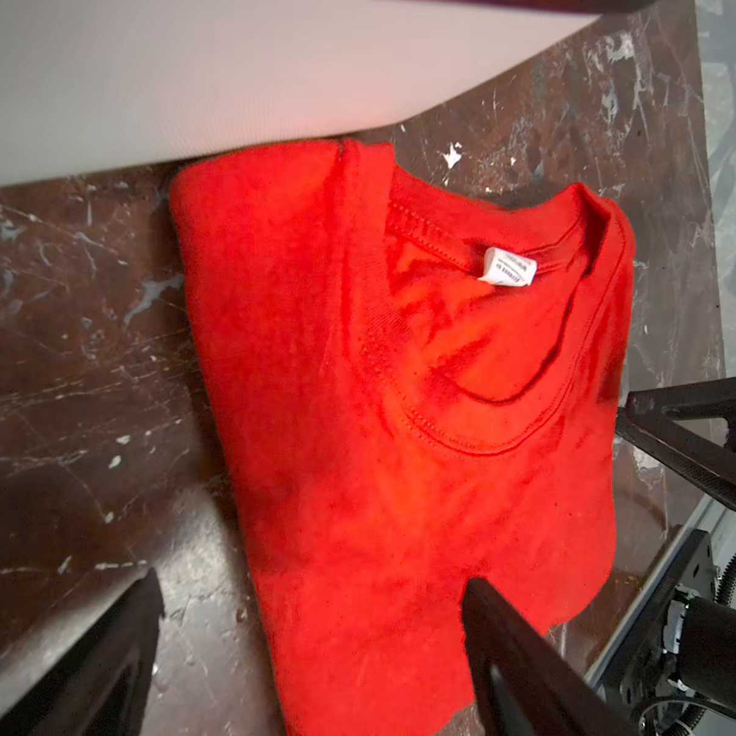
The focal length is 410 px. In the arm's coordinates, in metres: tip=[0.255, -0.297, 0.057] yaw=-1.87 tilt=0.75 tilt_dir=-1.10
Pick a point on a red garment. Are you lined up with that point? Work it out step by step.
Red garment: at (413, 392)
Where the gripper would land if lowered vertically: (222, 537)
Gap right in the picture ≈ 0.064 m
Gap up in the picture ≈ 0.044 m
Picture right, in the arm's axes = (cos(yaw), sin(yaw)) = (cos(-1.87), sin(-1.87)) = (-0.295, -0.956)
Picture up, in the arm's axes = (-sin(yaw), cos(yaw)) = (0.956, -0.295)
Move = gap right * picture right + gap up * picture up = 0.064 * (-0.295, -0.956) + 0.044 * (0.956, -0.295) = (0.023, -0.074) m
Target = tip + move = (0.255, -0.297) + (0.023, -0.074) = (0.278, -0.371) m
Length of the move = sqrt(0.023^2 + (-0.074)^2) = 0.077 m
Lined up (within 0.02 m)? 0.077 >= 0.02, so no
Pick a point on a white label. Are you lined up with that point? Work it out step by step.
White label: at (511, 269)
Where the gripper would land if lowered vertically: (222, 537)
Gap right in the picture ≈ 0.119 m
Gap up in the picture ≈ 0.092 m
Picture right, in the arm's axes = (cos(yaw), sin(yaw)) = (cos(-1.87), sin(-1.87)) = (-0.295, -0.956)
Picture up, in the arm's axes = (-sin(yaw), cos(yaw)) = (0.956, -0.295)
Move = gap right * picture right + gap up * picture up = 0.119 * (-0.295, -0.956) + 0.092 * (0.956, -0.295) = (0.053, -0.141) m
Target = tip + move = (0.255, -0.297) + (0.053, -0.141) = (0.308, -0.438) m
Length of the move = sqrt(0.053^2 + (-0.141)^2) = 0.151 m
Lined up (within 0.02 m)? 0.151 >= 0.02, so no
